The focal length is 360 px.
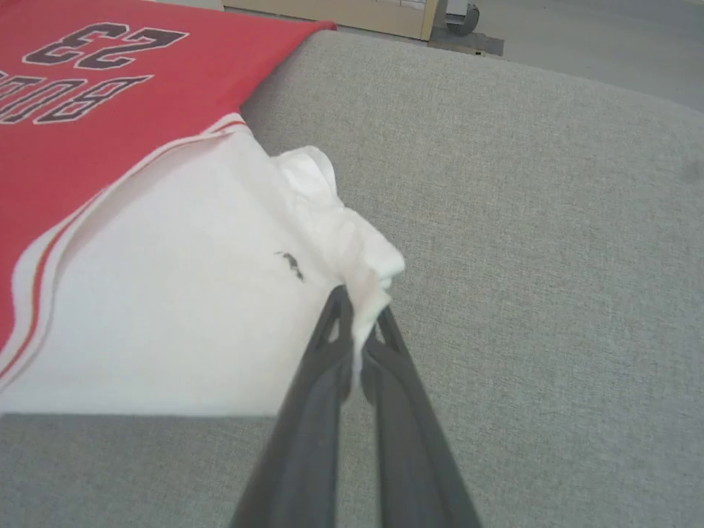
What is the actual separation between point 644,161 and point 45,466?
407 mm

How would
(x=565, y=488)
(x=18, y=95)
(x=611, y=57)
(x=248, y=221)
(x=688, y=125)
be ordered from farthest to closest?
(x=611, y=57), (x=688, y=125), (x=18, y=95), (x=565, y=488), (x=248, y=221)

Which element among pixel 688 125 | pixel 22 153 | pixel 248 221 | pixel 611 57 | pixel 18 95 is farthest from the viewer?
pixel 611 57

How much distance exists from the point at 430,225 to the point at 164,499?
203 millimetres

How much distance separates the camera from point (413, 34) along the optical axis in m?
0.75

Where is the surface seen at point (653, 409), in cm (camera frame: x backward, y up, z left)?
(-19.0, -7.7, -15.9)

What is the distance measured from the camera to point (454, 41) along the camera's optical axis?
757 mm

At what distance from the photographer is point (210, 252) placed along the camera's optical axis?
0.16 m

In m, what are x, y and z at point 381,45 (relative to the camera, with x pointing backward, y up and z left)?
(-0.290, 0.175, -0.024)

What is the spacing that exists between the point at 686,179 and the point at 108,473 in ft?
1.29

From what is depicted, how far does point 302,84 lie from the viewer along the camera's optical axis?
0.881ft

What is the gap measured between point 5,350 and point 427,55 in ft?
1.06

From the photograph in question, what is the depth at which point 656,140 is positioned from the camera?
0.26 m

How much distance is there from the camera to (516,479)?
17.7cm

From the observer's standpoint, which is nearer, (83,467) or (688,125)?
(83,467)

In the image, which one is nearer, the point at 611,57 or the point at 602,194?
the point at 602,194

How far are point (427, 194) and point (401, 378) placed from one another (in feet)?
0.57

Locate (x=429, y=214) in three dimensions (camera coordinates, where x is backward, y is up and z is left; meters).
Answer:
(-0.226, 0.031, -0.048)

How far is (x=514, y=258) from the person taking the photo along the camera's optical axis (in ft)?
0.71

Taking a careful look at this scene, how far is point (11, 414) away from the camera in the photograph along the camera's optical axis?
18.6cm

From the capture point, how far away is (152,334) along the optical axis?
0.15 metres

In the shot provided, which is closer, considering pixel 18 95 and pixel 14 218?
pixel 14 218

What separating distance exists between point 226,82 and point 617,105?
11.25 inches
